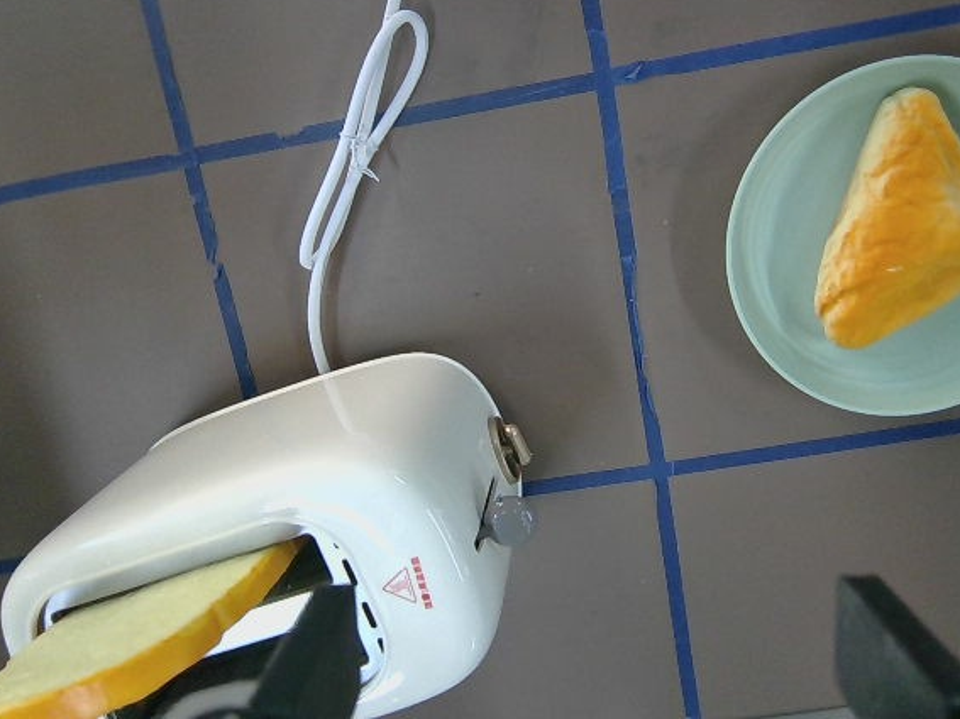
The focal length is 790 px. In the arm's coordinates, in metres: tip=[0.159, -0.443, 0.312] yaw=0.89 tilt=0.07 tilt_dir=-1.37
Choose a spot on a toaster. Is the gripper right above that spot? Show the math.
Toaster: at (385, 464)
Where the gripper would land: (577, 321)
Gap right in the picture ≈ -0.084 m
Gap up in the picture ≈ -0.035 m
Picture right, in the arm's axes = (cos(yaw), sin(yaw)) = (cos(0.89), sin(0.89)) = (0.629, 0.777)
Picture up, in the arm's axes = (-sin(yaw), cos(yaw)) = (-0.777, 0.629)
Move = gap right × picture right + gap up × picture up = -0.084 × (0.629, 0.777) + (-0.035) × (-0.777, 0.629) = (-0.026, -0.087) m
New position = tip + move = (0.159, -0.443) + (-0.026, -0.087) = (0.133, -0.530) m
Distance to move = √((-0.026)² + (-0.087)²) = 0.091 m
Lined up (within 0.02 m)? 0.091 ≥ 0.02, so no
